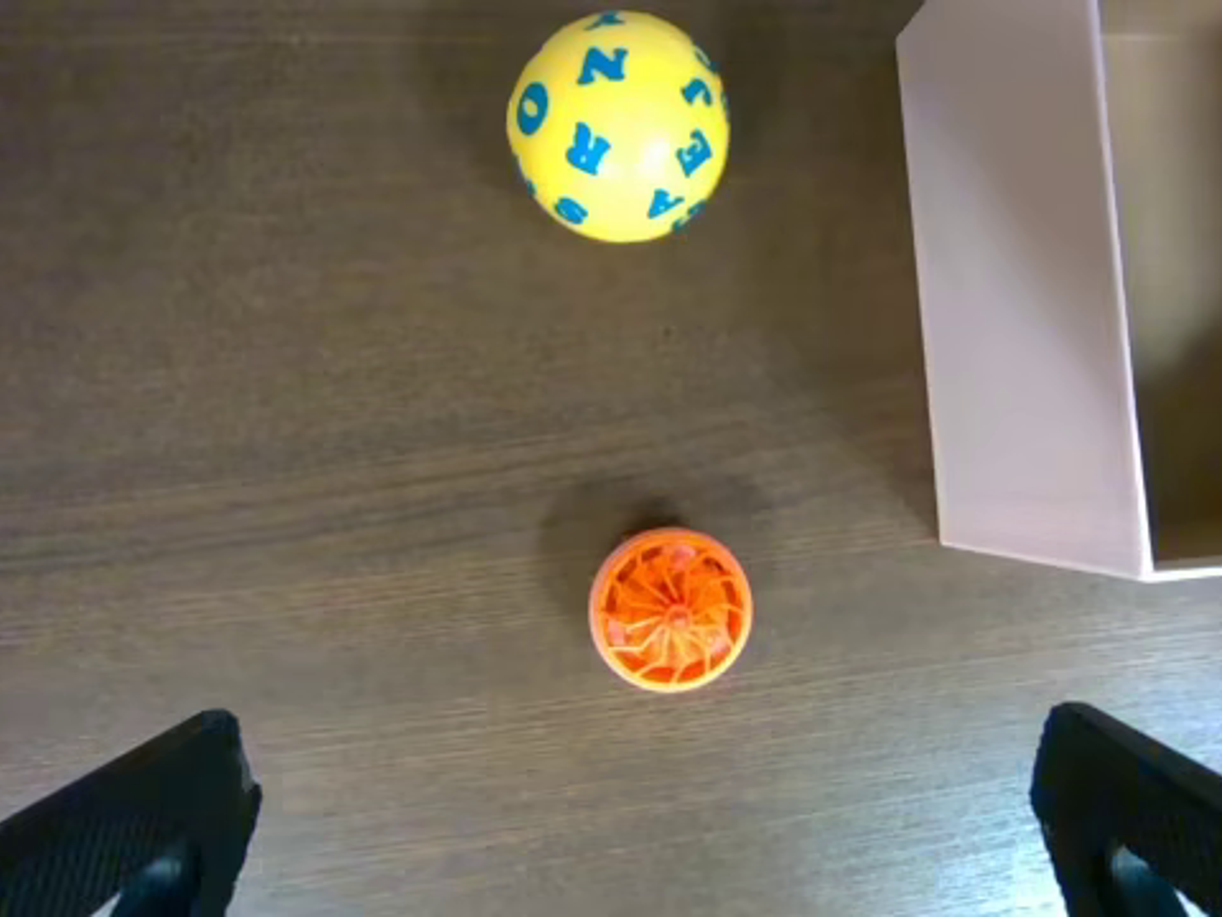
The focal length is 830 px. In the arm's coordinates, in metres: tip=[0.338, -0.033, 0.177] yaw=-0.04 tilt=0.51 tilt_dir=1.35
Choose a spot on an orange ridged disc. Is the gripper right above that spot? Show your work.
Orange ridged disc: at (668, 612)
Going straight down, the gripper lands at: (594, 592)
Offset right in the picture ≈ 0.023 m
Offset up in the picture ≈ -0.005 m
Picture right, in the arm's axes = (cos(yaw), sin(yaw)) = (cos(-0.04), sin(-0.04)) = (0.999, -0.040)
Picture up, in the arm's axes = (-sin(yaw), cos(yaw)) = (0.040, 0.999)
Move = offset right × picture right + offset up × picture up = 0.023 × (0.999, -0.040) + (-0.005) × (0.040, 0.999) = (0.023, -0.006) m
New position = tip + move = (0.338, -0.033) + (0.023, -0.006) = (0.361, -0.039) m
Distance to move = √(0.023² + (-0.006)²) = 0.024 m
Lined up (within 0.02 m)? 0.024 ≥ 0.02, so no
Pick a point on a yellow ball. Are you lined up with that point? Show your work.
Yellow ball: at (617, 105)
Going straight down, the gripper lands at: (594, 592)
Offset right in the picture ≈ 0.003 m
Offset up in the picture ≈ 0.136 m
Picture right, in the arm's axes = (cos(yaw), sin(yaw)) = (cos(-0.04), sin(-0.04)) = (0.999, -0.040)
Picture up, in the arm's axes = (-sin(yaw), cos(yaw)) = (0.040, 0.999)
Move = offset right × picture right + offset up × picture up = 0.003 × (0.999, -0.040) + 0.136 × (0.040, 0.999) = (0.008, 0.136) m
New position = tip + move = (0.338, -0.033) + (0.008, 0.136) = (0.346, 0.103) m
Distance to move = √(0.008² + 0.136²) = 0.136 m
Lined up (within 0.02 m)? 0.136 ≥ 0.02, so no
